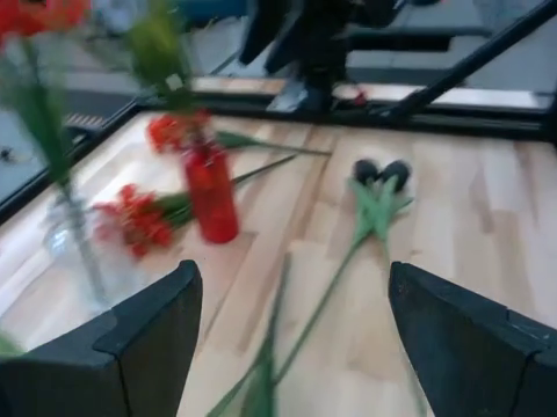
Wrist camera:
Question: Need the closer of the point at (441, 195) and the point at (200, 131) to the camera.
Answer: Pretty sure it's the point at (200, 131).

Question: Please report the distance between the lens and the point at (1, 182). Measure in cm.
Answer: 222 centimeters.

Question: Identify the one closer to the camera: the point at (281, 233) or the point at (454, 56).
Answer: Should be the point at (281, 233).

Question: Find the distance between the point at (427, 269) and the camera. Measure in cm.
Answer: 40 centimeters from the camera.

